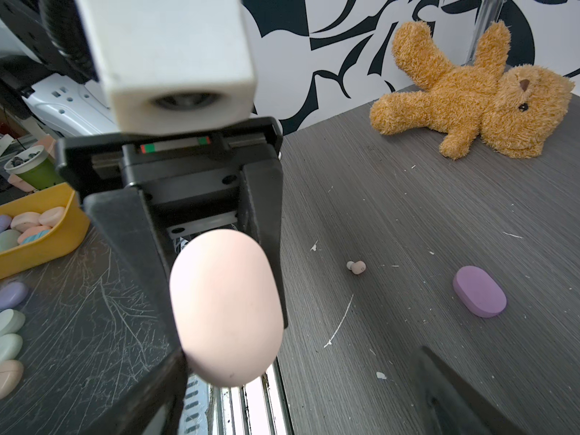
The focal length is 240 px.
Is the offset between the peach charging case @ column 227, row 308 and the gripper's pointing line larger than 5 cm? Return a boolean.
false
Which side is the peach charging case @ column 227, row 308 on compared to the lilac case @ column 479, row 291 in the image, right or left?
left
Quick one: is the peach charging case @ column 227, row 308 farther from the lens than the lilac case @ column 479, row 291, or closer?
closer
